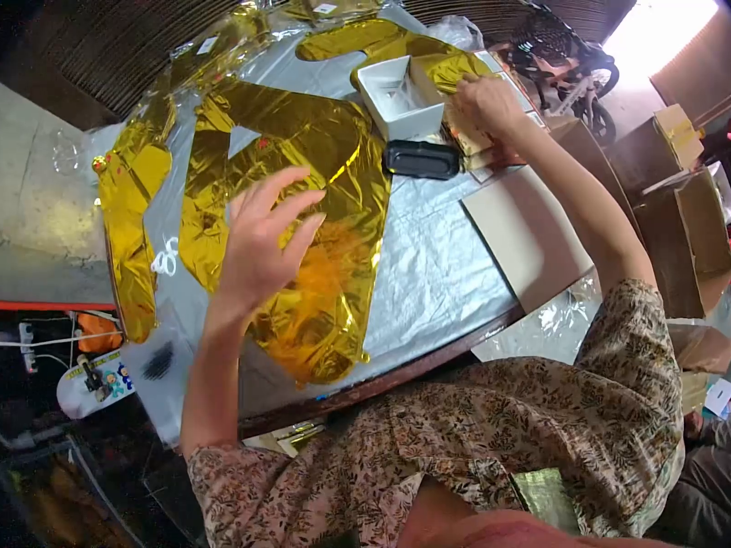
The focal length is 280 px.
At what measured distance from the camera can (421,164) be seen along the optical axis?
15.85 inches

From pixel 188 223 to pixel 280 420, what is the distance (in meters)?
0.378

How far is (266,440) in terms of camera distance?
883 millimetres

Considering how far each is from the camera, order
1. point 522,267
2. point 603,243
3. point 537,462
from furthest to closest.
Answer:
point 522,267
point 603,243
point 537,462

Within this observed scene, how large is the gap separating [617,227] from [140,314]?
81.6 cm

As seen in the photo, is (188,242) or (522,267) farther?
(188,242)

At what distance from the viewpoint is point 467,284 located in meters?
0.386

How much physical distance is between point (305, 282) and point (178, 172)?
38.4cm

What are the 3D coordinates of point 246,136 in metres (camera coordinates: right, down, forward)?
(-0.224, -0.255, 0.448)

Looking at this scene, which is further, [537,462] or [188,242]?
[188,242]

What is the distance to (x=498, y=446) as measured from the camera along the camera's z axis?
210mm

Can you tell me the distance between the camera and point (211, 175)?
17.78 inches

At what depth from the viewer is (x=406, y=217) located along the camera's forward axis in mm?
404

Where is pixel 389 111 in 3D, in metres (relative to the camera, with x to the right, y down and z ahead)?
(0.034, -0.242, 0.369)

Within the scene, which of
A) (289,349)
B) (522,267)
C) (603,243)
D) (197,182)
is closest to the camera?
(603,243)

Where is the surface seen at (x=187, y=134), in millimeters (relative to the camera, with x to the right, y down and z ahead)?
(-388, -298, 462)

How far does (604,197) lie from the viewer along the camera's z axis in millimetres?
235

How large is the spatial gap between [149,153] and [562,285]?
0.837 m

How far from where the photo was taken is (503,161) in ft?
1.227

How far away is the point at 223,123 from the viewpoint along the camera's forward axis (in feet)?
1.491

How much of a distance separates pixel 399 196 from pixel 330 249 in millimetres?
129

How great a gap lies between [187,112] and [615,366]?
828 mm
